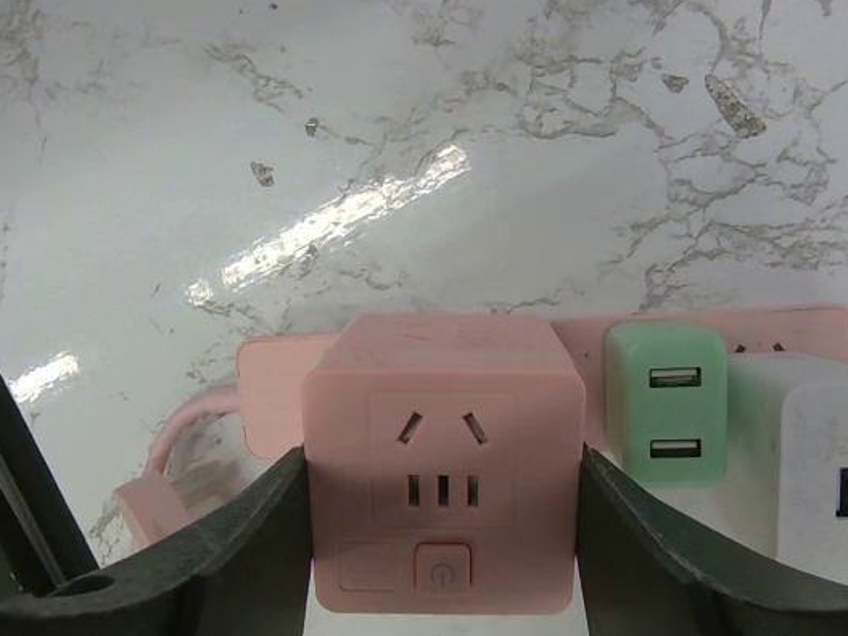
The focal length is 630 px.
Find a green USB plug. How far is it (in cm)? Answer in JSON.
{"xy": [663, 367], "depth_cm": 15.5}
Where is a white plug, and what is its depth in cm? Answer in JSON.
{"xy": [829, 433], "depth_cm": 14.2}
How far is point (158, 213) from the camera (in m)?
0.241
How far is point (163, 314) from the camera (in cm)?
24.6
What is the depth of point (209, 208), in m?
0.238
